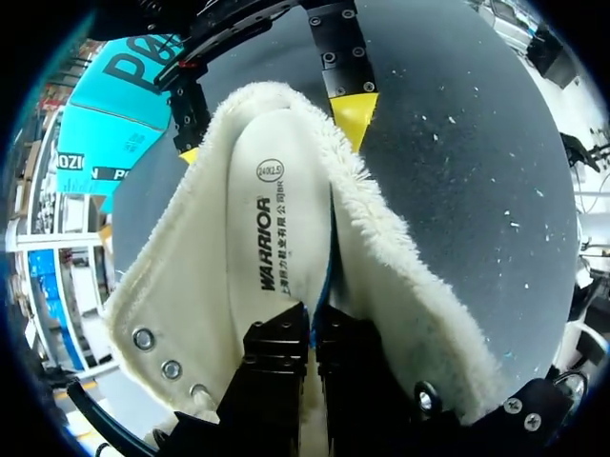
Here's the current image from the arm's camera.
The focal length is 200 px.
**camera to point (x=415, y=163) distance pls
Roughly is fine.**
0.10 m

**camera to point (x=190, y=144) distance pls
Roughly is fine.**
0.10 m

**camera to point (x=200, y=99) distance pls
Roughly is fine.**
0.09 m

